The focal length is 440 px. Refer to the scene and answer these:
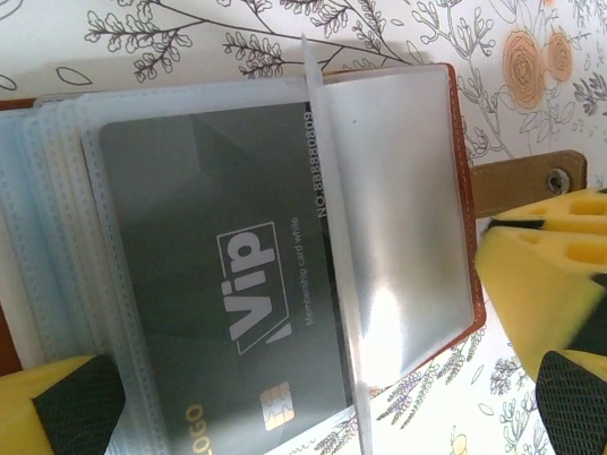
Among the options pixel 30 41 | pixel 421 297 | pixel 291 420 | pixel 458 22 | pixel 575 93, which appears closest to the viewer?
pixel 30 41

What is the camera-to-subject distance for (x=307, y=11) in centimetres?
13.5

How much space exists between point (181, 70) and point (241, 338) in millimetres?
69

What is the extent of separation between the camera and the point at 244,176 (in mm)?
103

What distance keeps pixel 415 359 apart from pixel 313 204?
6.8 cm

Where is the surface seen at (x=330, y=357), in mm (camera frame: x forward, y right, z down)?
(121, 7, 35)

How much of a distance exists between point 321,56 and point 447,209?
67mm

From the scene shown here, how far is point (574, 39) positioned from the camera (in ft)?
0.792

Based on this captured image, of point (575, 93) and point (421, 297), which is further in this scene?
point (575, 93)

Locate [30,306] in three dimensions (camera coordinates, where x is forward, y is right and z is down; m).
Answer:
(0.091, -0.055, 0.016)

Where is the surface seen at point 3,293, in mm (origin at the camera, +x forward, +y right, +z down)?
(89, -59, 13)

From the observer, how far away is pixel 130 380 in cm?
9.4

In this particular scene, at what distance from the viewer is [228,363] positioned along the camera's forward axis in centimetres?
10.4

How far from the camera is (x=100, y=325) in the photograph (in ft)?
0.302

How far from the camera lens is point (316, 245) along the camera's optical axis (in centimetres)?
11.6

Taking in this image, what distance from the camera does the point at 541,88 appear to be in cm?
22.1

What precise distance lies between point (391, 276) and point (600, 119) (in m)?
0.218

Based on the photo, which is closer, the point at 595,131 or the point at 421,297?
the point at 421,297

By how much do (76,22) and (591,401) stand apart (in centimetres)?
13.0

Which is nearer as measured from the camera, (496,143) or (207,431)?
(207,431)

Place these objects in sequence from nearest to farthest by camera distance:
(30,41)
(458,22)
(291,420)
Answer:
(30,41)
(291,420)
(458,22)

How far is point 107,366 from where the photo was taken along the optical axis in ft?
0.309
